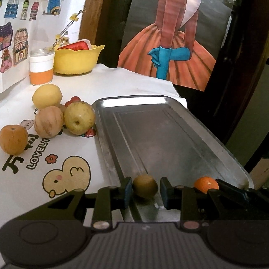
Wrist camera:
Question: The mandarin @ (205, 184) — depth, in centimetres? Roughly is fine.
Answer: 16 centimetres

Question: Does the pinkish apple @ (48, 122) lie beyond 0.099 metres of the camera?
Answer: Yes

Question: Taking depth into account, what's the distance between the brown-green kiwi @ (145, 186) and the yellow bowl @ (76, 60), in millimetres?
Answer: 448 millimetres

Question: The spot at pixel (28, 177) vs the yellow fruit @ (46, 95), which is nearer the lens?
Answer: The spot at pixel (28, 177)

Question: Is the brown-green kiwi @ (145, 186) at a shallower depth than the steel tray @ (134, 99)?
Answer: Yes

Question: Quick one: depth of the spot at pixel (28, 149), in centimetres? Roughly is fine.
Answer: 19 centimetres

